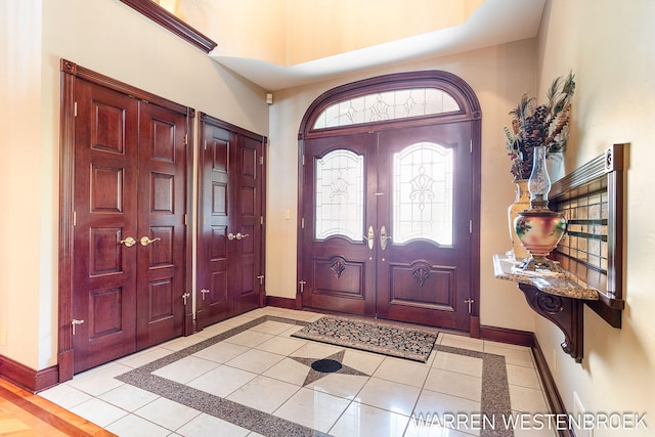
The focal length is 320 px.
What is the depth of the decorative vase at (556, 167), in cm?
202.5
